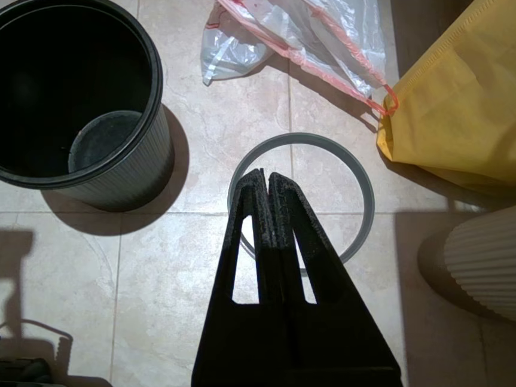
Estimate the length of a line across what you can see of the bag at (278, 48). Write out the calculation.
Real span ~ 31.8 cm
Endpoints: (201, 48), (383, 48)
Span in pixels = 383 - 201 = 182 px
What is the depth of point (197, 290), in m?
0.640
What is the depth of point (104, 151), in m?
0.688
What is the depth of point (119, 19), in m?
0.478
